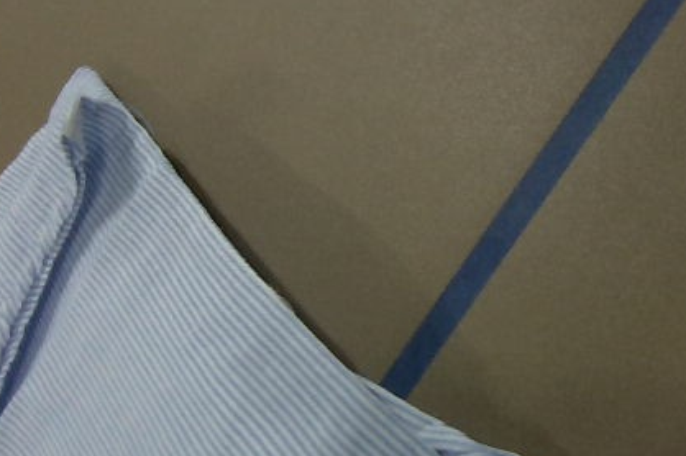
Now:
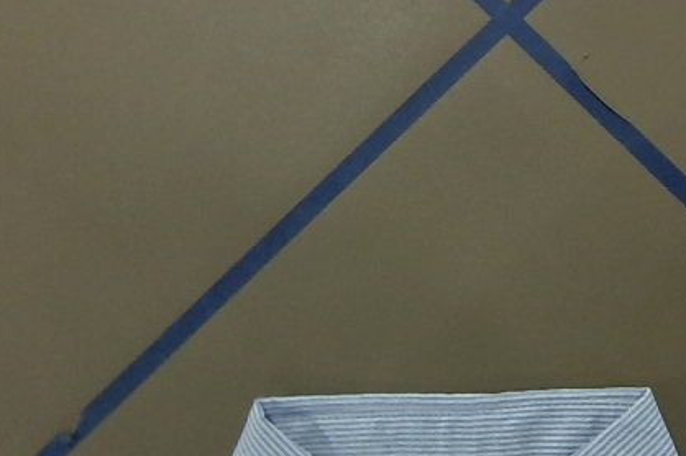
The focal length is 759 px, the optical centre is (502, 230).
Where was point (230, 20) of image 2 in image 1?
[336, 60]
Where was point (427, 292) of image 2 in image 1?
[675, 383]
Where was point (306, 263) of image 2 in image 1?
[470, 367]
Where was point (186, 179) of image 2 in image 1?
[298, 278]
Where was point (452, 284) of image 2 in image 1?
out of view
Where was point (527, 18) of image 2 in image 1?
out of view
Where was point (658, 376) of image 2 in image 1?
out of view
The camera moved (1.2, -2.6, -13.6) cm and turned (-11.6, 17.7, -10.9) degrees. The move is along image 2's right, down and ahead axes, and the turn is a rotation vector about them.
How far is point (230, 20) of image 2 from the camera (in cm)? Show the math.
Same point in image 1: (336, 60)
Lens distortion: small
Without the rotation = (336, 60) rotated by (11.6, -17.7, 10.9) degrees = (100, -207)
Shift in y = -207 - 20 = -227 px
Pixels from centre = -207 - 230 = -437 px
Depth = (focal length · move down - pixels from centre · move ahead) / shift = (759 · (-2.6) - (-437) · (-13.6)) / (-227) = (-1973.4 - 5943.2) / (-227) = -7916.6 / (-227) = 34.9 cm
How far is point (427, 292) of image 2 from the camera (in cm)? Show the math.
Same point in image 1: (675, 383)
Lens distortion: small
Without the rotation = (675, 383) rotated by (11.6, -17.7, 10.9) degrees = (421, 232)
Shift in y = 232 - 292 = -60 px
Pixels from centre = 232 - 230 = 2 px
Depth = (focal length · move down - pixels from centre · move ahead) / shift = (759 · (-2.6) - 2 · (-13.6)) / (-60) = (-1973.4 - (-27.2)) / (-60) = -1946.2 / (-60) = 32.4 cm
